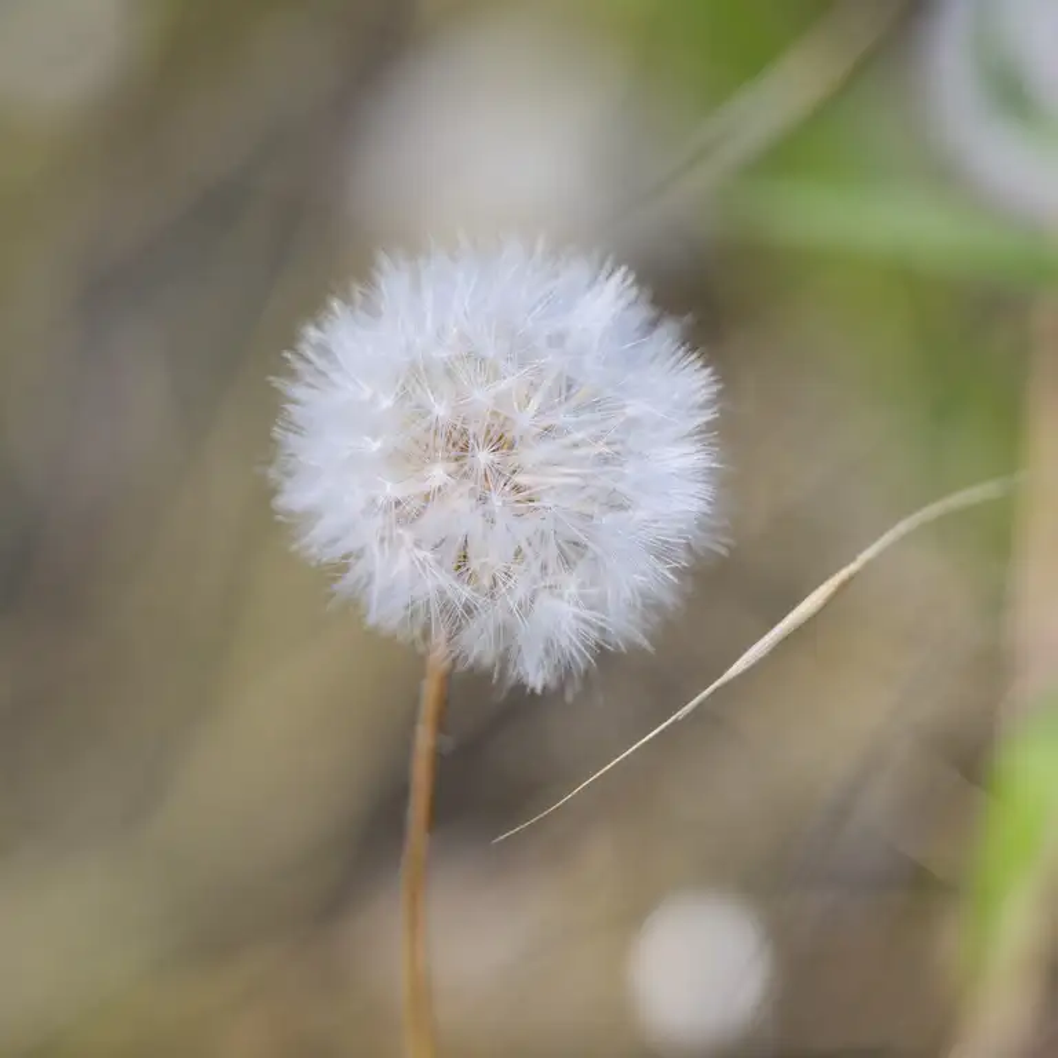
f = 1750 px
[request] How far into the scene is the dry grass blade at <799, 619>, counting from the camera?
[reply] 14.9 centimeters.
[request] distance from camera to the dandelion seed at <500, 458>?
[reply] 15.2 centimeters.
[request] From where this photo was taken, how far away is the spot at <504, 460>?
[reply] 15.2 centimeters.
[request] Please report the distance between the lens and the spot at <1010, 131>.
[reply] 22.5 centimeters.
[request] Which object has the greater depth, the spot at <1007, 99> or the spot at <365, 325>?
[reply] The spot at <1007, 99>.
